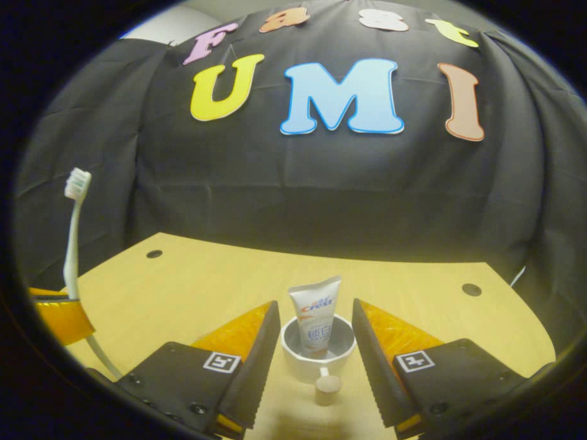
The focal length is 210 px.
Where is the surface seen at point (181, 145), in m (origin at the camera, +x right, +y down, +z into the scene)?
(-0.460, -0.335, 0.684)

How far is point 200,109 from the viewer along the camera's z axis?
62.9cm

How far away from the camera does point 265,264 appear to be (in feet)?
1.586

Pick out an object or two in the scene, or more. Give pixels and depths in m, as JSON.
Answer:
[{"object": "desk", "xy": [197, 288], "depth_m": 0.375}, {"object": "toothpaste", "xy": [315, 313], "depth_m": 0.149}, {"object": "cup", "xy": [308, 365], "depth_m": 0.152}]

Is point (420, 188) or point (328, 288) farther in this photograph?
point (420, 188)

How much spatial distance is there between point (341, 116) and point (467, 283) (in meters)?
0.595

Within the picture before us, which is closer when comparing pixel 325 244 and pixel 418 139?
pixel 418 139

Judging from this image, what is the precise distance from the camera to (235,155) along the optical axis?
631mm

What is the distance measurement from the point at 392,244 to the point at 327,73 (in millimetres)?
641

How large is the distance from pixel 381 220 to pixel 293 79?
0.583 meters

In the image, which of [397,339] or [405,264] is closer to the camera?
[397,339]

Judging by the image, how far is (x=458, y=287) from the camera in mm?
317

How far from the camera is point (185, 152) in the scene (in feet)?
2.255

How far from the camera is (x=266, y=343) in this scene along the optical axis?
0.097 m

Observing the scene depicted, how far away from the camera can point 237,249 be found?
56.0cm

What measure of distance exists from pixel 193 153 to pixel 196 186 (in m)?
0.146

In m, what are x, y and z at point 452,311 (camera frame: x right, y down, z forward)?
(0.285, 0.192, 0.253)

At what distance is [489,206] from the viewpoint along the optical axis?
40.6cm
